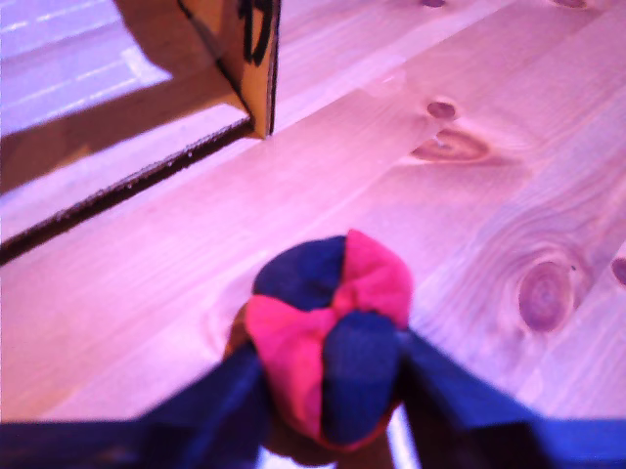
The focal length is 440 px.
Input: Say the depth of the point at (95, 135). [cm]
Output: 17.2 centimeters
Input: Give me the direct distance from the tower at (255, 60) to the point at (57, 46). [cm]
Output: 7.4 centimeters
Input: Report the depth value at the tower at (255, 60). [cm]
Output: 17.7 centimeters
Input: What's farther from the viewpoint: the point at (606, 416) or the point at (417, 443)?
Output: The point at (606, 416)
